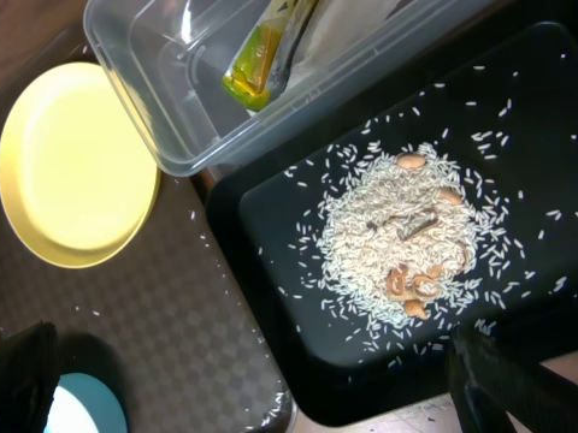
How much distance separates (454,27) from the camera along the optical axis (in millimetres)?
243

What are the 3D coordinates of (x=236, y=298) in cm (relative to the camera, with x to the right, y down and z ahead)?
(-4.3, 6.7, 31.6)

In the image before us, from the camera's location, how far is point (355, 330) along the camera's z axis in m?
0.293

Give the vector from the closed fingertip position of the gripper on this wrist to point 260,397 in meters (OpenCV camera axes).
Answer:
(-0.013, 0.111, 0.218)

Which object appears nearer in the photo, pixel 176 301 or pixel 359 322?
pixel 359 322

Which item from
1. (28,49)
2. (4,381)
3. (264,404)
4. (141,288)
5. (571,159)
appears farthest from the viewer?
(28,49)

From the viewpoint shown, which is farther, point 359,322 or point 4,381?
point 359,322

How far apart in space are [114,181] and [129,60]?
5.15 inches

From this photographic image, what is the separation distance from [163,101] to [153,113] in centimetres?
3.4

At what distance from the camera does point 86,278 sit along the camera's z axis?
1.165 ft

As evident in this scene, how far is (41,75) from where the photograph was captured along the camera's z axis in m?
0.341

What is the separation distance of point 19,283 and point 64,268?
0.064 m

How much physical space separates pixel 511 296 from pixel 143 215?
10.91 inches

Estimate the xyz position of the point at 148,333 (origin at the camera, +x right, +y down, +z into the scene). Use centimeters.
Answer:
(-12.6, 10.5, 33.9)

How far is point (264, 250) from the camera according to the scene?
1.014 feet

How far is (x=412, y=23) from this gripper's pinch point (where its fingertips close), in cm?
17.7

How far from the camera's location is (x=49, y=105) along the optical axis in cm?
35.5

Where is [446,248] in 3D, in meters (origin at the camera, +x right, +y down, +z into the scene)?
(0.104, 0.021, 0.274)

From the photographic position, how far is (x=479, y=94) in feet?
0.875

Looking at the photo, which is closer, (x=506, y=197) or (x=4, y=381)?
(x=4, y=381)

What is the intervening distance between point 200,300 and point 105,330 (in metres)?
0.107

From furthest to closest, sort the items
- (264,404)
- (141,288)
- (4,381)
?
1. (141,288)
2. (264,404)
3. (4,381)

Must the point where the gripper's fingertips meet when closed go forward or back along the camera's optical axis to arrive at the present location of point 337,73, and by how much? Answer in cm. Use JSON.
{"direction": "forward", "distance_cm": 11.0}

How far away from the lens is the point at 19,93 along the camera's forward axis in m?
0.365

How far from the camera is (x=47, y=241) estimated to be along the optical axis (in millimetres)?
358

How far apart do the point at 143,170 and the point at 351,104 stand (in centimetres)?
18.4

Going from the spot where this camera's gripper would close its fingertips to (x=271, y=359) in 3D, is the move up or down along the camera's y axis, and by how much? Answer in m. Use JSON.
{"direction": "down", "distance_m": 0.069}
